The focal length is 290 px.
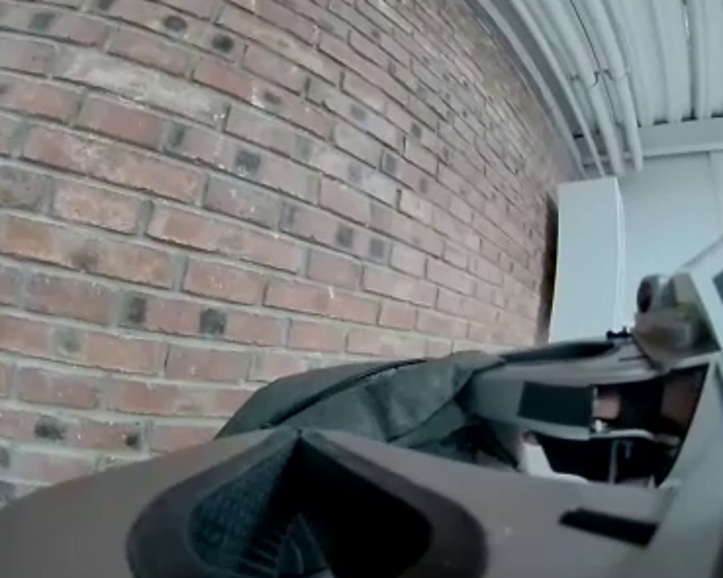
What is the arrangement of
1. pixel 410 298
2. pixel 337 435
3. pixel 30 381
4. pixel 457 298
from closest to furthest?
pixel 337 435
pixel 30 381
pixel 410 298
pixel 457 298

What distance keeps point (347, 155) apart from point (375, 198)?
97 millimetres

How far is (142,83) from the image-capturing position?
0.272 metres

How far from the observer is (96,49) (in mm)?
221

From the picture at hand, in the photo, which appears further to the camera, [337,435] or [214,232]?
[214,232]

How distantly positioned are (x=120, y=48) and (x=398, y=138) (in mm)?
528

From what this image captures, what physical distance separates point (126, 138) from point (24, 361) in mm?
310

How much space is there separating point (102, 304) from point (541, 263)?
1.493 m

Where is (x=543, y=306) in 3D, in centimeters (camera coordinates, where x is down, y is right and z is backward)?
(8.1, 84.7, -132.8)

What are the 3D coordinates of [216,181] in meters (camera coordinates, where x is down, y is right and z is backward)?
(-0.150, -0.193, -0.356)

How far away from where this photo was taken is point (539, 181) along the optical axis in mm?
1248

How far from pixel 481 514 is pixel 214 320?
1.269ft

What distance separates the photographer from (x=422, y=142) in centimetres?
65.3

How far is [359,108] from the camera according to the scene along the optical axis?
522mm

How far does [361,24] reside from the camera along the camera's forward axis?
0.521m

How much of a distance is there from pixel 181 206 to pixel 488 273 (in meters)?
0.842

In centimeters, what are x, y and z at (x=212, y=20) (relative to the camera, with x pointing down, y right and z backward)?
(-42.1, -20.5, -32.1)

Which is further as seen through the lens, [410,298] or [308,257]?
[410,298]

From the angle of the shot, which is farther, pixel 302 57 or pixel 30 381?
pixel 302 57

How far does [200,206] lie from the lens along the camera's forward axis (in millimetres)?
347

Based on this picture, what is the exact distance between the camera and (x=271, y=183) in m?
0.413

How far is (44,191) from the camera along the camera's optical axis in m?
0.210

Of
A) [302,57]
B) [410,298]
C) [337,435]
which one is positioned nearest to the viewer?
[337,435]
